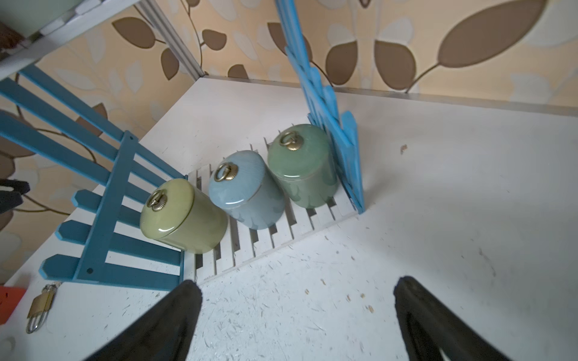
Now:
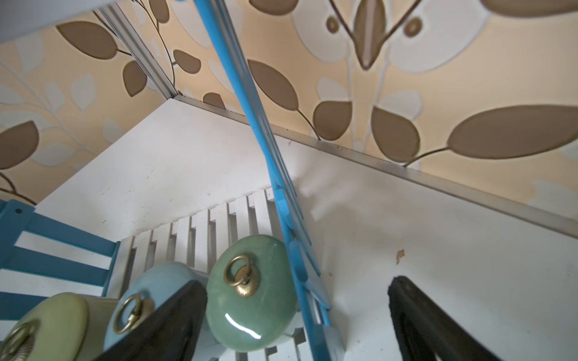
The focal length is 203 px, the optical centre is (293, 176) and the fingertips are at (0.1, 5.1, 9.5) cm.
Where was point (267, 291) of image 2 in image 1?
[309, 145]
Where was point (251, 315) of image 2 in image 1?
[300, 157]
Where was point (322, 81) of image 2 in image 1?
[331, 27]
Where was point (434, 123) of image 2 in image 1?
[425, 42]
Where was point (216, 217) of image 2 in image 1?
[257, 148]
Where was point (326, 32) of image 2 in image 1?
out of view
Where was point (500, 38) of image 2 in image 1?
out of view
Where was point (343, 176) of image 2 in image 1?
[355, 107]
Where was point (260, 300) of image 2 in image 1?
[305, 150]
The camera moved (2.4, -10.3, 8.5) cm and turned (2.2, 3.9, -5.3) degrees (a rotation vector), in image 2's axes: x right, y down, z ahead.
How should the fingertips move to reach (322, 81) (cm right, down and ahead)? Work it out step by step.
Same point in image 1: (331, 27)
Lens distortion: small, but non-square pixels can throw off triangulation
Depth by eye ≈ 29.1 cm
Right of the camera ≈ 4.1 cm
Down from the camera ≈ -12.8 cm
Offset = (right, down, depth) - fingertips = (4.1, -12.8, 29.1) - (0.1, 5.1, 9.5) = (4.0, -17.9, 19.6) cm
Would the fingertips close on that exact spot? no
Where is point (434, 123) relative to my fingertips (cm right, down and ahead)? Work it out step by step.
Same point in image 1: (425, 42)
Lens distortion: small, but non-square pixels can throw off triangulation
Depth by eye ≈ 25.6 cm
Right of the camera ≈ 17.8 cm
Down from the camera ≈ -6.3 cm
Offset = (right, down, depth) - fingertips = (17.8, -6.3, 25.6) - (0.1, 5.1, 9.5) = (17.7, -11.4, 16.1) cm
Would the fingertips close on that exact spot? no
